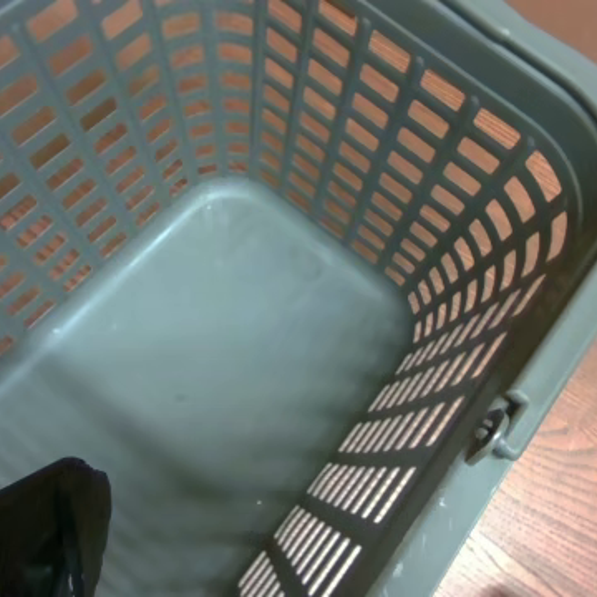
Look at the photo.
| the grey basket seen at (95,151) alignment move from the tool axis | Left 17 cm and up 1 cm |
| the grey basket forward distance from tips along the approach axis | 28 cm |
